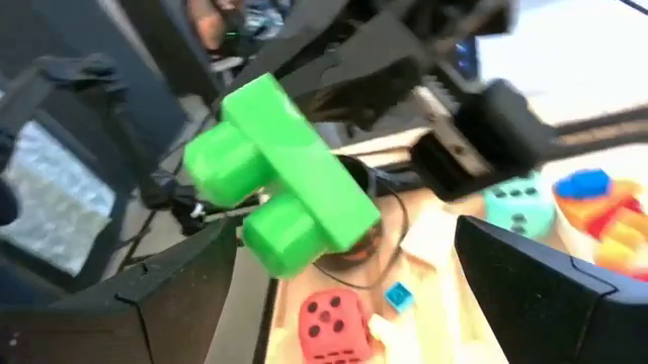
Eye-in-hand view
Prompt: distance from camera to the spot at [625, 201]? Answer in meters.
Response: About 0.430 m

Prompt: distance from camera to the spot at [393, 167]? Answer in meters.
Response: About 0.669 m

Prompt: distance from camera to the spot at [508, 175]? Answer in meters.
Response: About 0.137 m

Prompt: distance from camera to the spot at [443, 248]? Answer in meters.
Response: About 0.516 m

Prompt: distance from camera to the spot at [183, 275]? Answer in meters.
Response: About 0.073 m

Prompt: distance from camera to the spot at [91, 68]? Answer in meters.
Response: About 0.562 m

